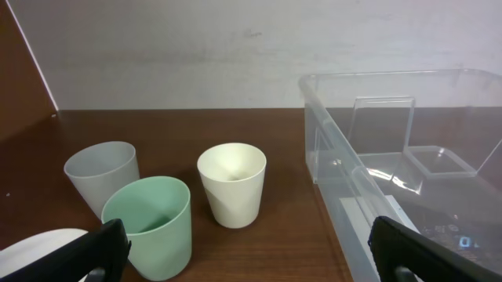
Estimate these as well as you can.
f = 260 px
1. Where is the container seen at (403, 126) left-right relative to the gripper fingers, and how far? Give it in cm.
24.9 cm right
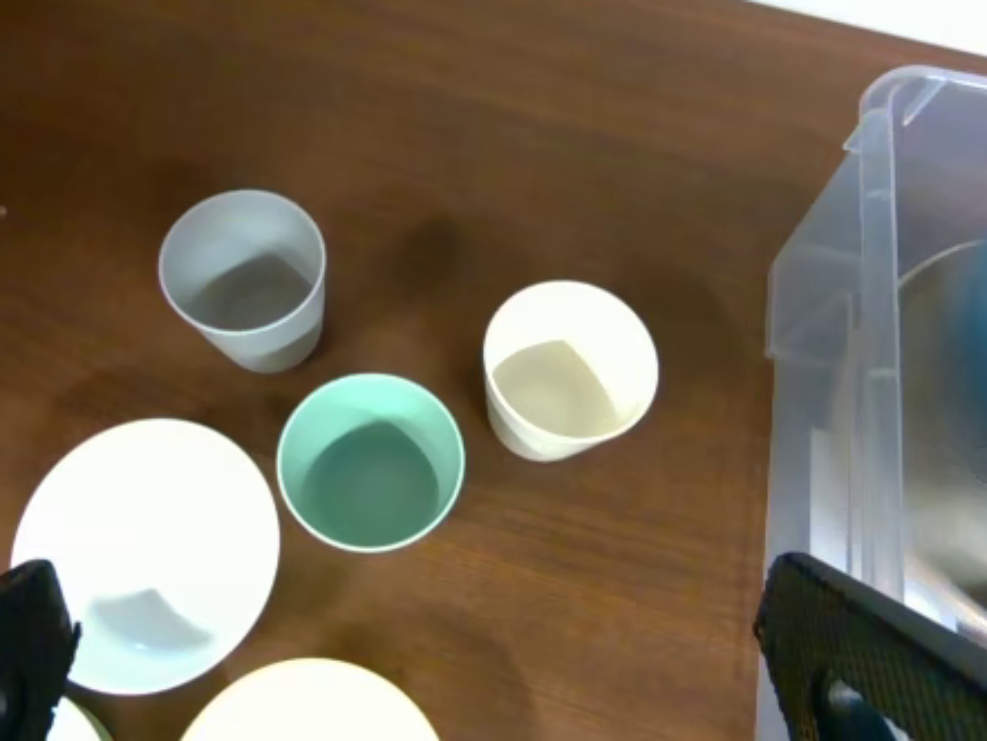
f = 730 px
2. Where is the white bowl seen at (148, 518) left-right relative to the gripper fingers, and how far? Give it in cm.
14.1 cm left
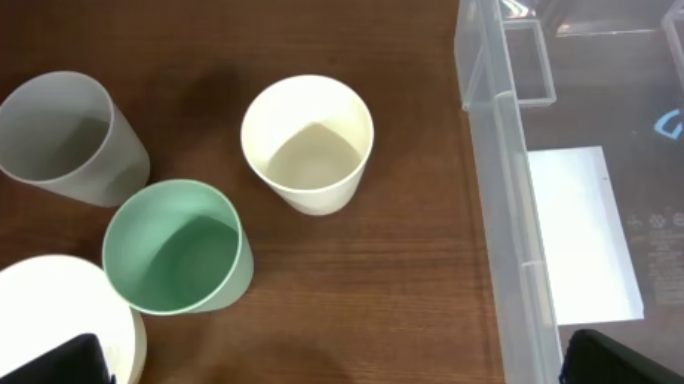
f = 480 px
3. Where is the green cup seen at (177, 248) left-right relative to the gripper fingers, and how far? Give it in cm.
11.5 cm left
